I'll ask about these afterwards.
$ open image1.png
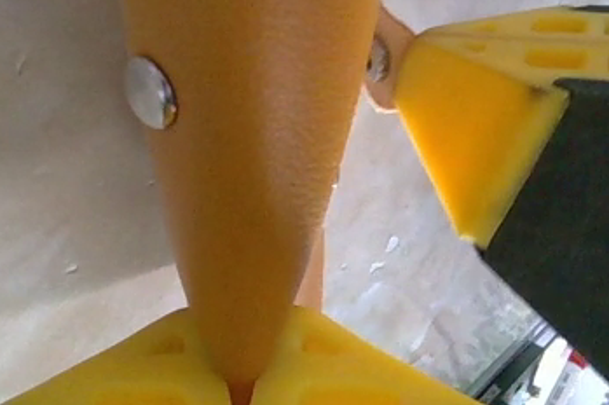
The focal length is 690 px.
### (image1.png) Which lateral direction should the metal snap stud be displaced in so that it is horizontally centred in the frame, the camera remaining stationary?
Right

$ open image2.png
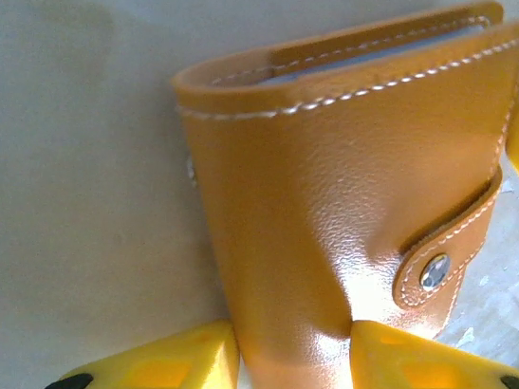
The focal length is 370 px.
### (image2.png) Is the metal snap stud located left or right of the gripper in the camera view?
Right

